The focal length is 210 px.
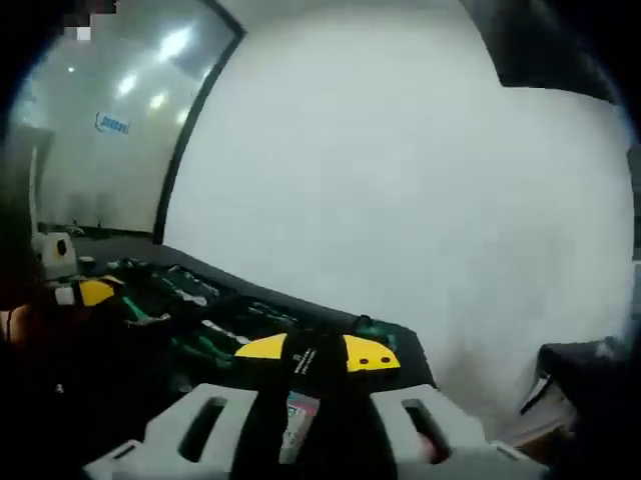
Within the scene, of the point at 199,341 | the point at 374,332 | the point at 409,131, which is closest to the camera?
the point at 199,341

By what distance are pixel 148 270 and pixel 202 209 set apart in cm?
47.2

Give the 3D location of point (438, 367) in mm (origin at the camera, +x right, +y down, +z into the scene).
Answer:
(423, 454, 556)

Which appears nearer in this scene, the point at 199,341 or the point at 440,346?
the point at 199,341

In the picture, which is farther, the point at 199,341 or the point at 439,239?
the point at 439,239

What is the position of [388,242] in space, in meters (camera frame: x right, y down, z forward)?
(0.216, 0.011, 0.632)

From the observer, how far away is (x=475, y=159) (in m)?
0.550

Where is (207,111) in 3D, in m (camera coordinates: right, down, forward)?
(-0.615, -0.713, 0.906)

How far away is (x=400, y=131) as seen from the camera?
633 millimetres

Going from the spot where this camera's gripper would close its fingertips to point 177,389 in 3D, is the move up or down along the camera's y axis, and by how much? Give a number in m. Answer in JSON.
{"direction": "down", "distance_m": 0.111}

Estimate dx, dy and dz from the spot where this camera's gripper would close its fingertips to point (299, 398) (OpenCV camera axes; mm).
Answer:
(-33, 139, 75)

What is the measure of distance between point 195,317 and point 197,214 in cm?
67.4

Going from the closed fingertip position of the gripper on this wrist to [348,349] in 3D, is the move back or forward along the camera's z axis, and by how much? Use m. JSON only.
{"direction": "back", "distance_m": 0.040}

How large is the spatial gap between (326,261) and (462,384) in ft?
2.391

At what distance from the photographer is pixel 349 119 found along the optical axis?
687 mm

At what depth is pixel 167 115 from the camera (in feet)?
2.492

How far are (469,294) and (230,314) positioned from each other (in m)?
0.688

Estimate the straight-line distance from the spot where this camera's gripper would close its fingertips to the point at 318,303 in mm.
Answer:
579

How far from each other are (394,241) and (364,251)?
10.0 centimetres

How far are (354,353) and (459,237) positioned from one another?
649 mm

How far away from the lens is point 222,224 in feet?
2.649

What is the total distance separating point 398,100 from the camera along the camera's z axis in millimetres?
637

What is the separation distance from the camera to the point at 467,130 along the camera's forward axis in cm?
55.7

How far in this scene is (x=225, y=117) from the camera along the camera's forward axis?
2.811 ft

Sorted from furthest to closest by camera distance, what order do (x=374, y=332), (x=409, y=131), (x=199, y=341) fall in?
(x=409, y=131), (x=374, y=332), (x=199, y=341)

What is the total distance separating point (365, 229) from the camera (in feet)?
2.146
